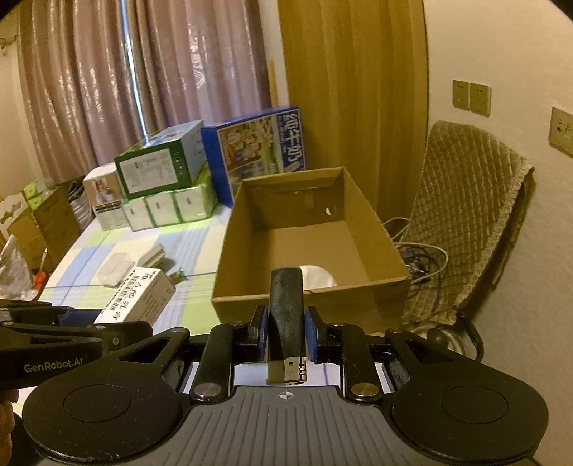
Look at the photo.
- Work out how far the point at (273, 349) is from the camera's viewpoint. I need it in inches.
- ~5.0 in
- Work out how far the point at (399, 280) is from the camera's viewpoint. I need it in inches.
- ~10.2 in
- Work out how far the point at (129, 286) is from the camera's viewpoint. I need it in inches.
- ~7.5 in
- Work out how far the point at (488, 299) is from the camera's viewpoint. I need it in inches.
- ~25.5 in
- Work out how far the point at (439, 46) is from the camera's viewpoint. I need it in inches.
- ~22.8 in
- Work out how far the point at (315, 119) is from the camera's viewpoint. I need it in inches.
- ~30.7 in
